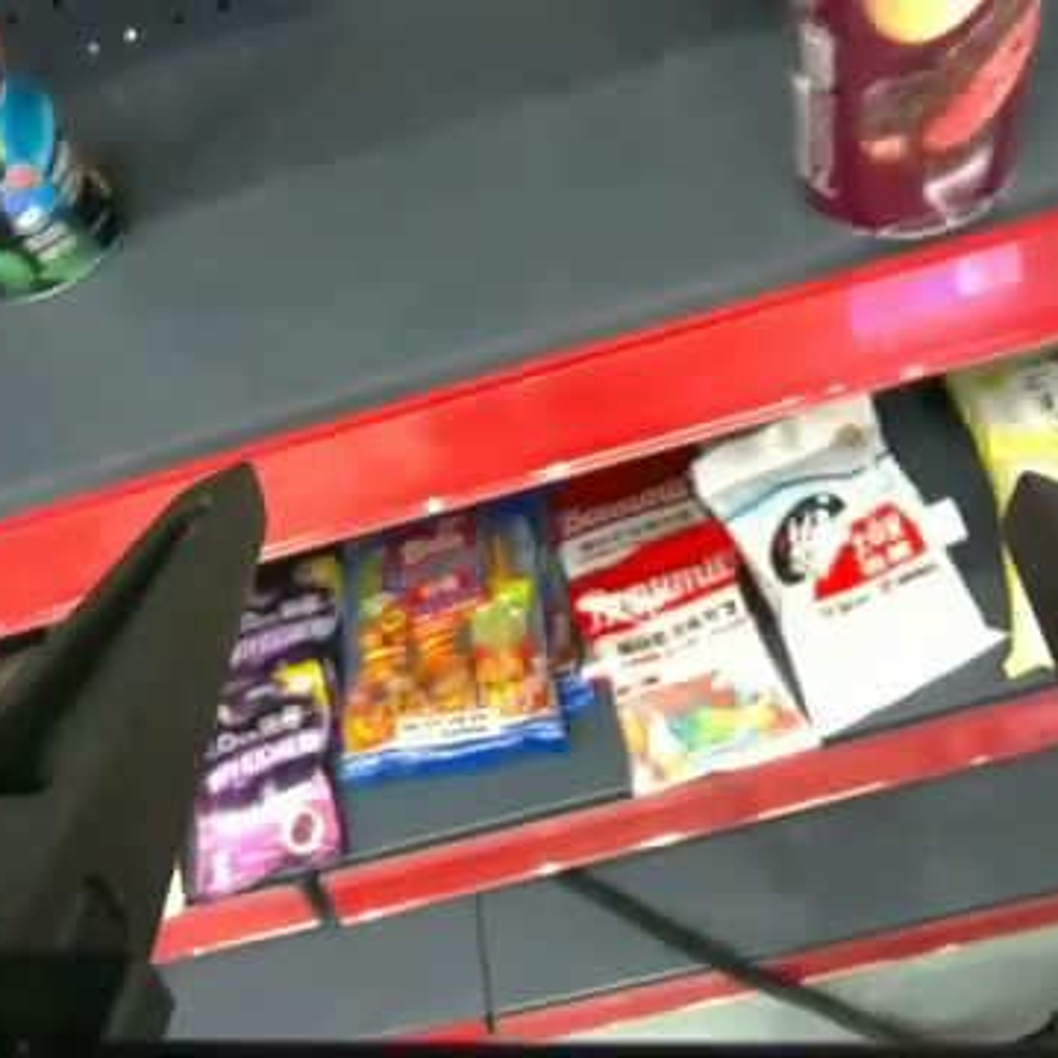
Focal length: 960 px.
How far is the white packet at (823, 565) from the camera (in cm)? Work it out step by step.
True span: about 13.2 cm
Opposite edges: (763, 596), (935, 511)
Span in the image = sqrt((935 - 763)^2 + (596 - 511)^2) = 192 px
Depth = focal length * true span / span in the image = 960 * 13.2 / 192 = 66.0 cm
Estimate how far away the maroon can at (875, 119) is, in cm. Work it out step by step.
True span: about 5.9 cm
Opposite edges: (797, 119), (1015, 119)
Span in the image = 1015 - 797 = 218 px
Depth = focal length * true span / span in the image = 960 * 5.9 / 218 = 26.0 cm
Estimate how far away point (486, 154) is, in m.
0.36
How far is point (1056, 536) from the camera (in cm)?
11.3
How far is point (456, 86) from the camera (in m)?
0.40
